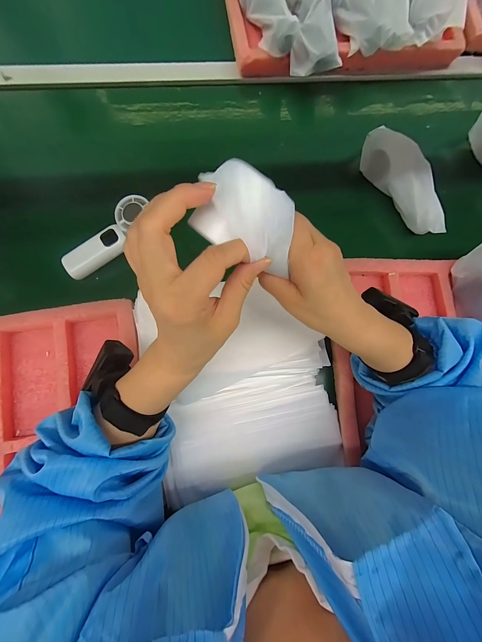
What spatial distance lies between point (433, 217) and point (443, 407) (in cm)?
30.7

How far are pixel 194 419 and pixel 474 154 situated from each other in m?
0.67

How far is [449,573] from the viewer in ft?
0.48

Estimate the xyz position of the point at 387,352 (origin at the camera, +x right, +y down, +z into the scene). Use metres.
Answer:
(0.154, 0.034, 0.272)

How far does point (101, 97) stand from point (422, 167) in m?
0.53

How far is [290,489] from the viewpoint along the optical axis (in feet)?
0.93

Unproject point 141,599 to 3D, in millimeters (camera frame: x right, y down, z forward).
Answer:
(-65, 183, 169)

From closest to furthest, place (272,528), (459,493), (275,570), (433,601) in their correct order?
(433,601), (459,493), (275,570), (272,528)

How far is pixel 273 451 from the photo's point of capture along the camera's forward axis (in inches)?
14.44

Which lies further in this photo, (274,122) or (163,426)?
(274,122)

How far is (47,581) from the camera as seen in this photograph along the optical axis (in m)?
0.18

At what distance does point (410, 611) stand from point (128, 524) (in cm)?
22.8

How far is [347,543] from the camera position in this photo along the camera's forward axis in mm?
195

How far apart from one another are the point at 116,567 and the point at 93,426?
4.26 inches

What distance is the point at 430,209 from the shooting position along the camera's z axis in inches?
15.70

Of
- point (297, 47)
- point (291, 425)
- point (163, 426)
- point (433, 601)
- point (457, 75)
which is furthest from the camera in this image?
point (457, 75)

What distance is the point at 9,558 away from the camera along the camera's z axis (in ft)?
0.71

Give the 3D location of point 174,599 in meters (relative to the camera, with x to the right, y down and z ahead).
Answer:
(-0.046, 0.194, 0.179)

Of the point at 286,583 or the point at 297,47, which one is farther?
the point at 297,47

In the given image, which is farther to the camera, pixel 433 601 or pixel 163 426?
pixel 163 426

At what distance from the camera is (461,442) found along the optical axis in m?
0.21

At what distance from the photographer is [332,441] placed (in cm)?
36.3

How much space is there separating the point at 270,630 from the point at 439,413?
21.4 centimetres
